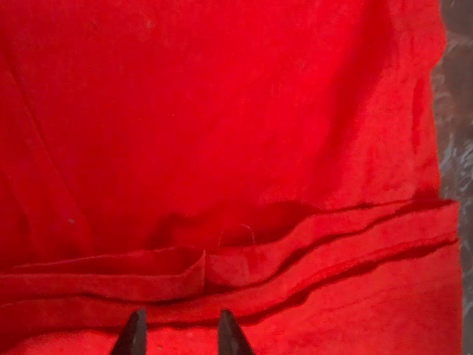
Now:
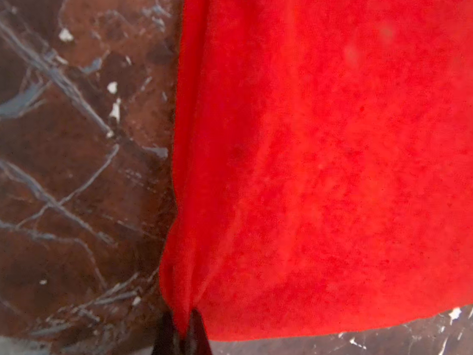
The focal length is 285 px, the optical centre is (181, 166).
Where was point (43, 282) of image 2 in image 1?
out of view
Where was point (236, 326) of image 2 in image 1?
out of view
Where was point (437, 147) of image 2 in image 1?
out of view
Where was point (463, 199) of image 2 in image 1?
out of view
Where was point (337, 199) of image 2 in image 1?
out of view
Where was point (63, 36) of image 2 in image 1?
out of view
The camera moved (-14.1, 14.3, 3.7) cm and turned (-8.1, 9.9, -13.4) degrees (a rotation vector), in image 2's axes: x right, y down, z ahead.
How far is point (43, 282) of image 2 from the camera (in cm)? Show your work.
Same point in image 1: out of view, so can't triangulate
Depth by eye ≈ 8.1 cm
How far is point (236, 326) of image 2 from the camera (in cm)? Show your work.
Same point in image 1: out of view, so can't triangulate
Depth by eye ≈ 10.5 cm
